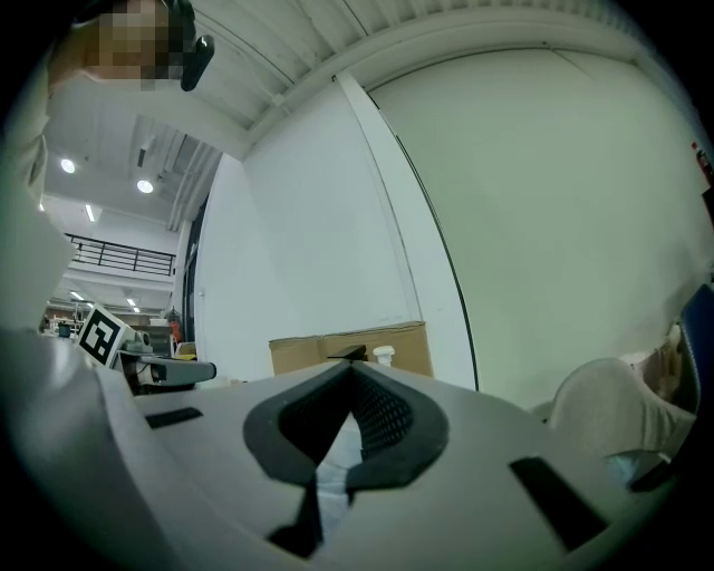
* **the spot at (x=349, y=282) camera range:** 51.6 cm
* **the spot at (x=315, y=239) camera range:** 61.6 cm
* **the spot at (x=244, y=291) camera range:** 86.4 cm
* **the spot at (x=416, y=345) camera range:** 35.8 cm
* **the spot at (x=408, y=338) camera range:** 36.9 cm
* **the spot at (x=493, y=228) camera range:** 42.0 cm
